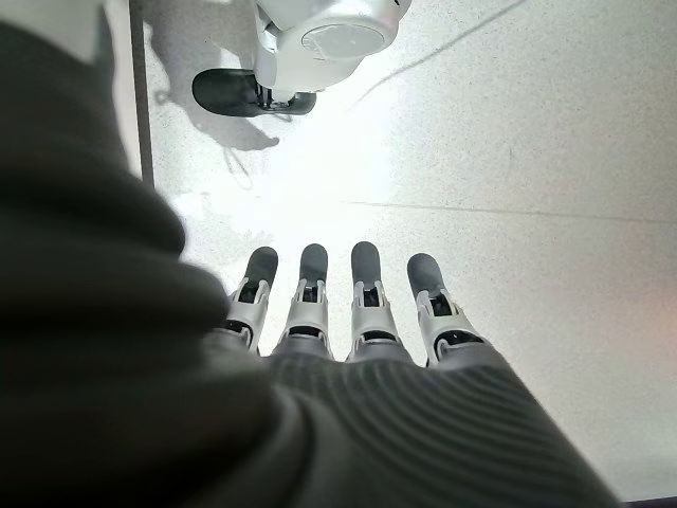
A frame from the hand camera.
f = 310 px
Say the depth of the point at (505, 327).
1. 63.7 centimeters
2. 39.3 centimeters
1

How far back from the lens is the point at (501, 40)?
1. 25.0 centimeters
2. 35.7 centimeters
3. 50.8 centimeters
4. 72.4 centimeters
3

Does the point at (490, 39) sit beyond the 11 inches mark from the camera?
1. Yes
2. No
1

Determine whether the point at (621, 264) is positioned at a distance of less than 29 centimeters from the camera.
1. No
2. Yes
1

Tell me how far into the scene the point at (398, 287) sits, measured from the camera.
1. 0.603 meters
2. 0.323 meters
1

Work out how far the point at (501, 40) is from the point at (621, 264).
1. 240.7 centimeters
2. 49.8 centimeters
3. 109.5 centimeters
2

